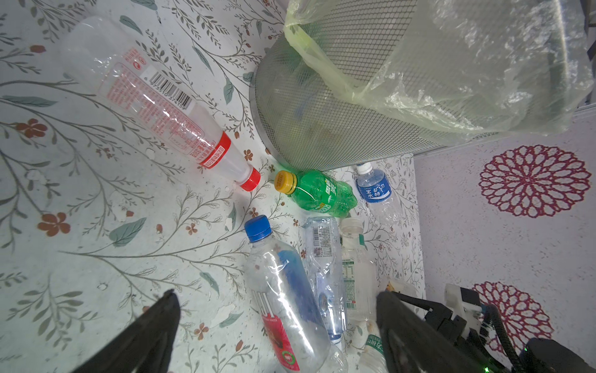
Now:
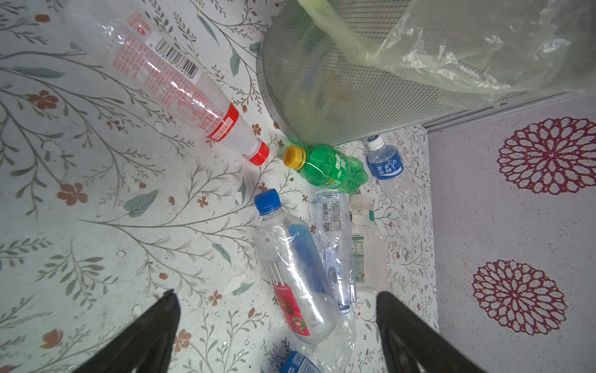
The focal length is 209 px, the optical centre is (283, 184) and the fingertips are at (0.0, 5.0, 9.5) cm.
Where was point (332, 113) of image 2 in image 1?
[321, 143]
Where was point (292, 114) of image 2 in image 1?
[283, 141]
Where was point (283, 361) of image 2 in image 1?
out of view
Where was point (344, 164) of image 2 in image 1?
[333, 189]
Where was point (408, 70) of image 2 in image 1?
[391, 109]
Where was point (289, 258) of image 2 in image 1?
[279, 288]
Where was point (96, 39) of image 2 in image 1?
[90, 73]
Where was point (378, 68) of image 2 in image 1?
[363, 106]
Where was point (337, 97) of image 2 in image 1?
[326, 129]
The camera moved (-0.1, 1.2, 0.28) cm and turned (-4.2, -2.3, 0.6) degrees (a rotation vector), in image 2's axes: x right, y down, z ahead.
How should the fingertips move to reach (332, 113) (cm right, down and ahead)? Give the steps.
Same point in image 1: (321, 143)
Lens distortion: small, but non-square pixels can throw off triangulation
Depth: about 26.2 cm
Right of the camera: about 6.1 cm
Down from the camera: about -8.3 cm
From the fingertips = (right, down, depth) - fingertips = (6.1, -8.3, 26.2) - (0.0, 5.0, 9.5) = (6.1, -13.3, 16.7) cm
Between the fingers? no
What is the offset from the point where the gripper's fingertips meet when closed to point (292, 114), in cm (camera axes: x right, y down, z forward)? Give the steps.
Same point in image 1: (283, 141)
Lens distortion: small, but non-square pixels can throw off triangulation
Depth: about 29.4 cm
Right of the camera: about 1.2 cm
Down from the camera: about -9.3 cm
From the fingertips = (right, down, depth) - fingertips = (1.2, -9.3, 29.4) - (0.0, 5.0, 9.5) = (1.2, -14.3, 19.9) cm
Between the fingers? no
